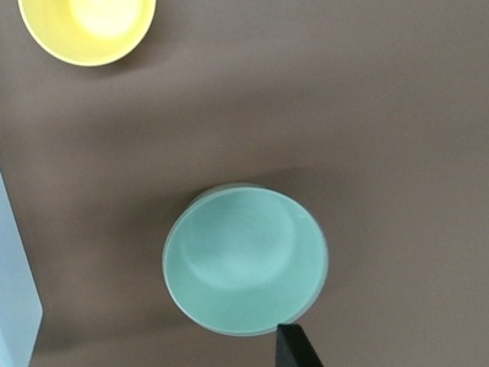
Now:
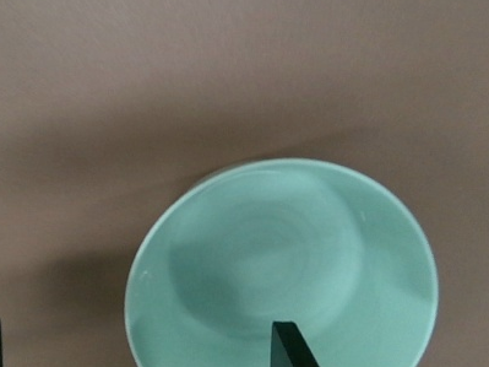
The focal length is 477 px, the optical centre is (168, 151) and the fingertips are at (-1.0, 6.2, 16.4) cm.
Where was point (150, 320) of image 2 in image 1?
[175, 268]
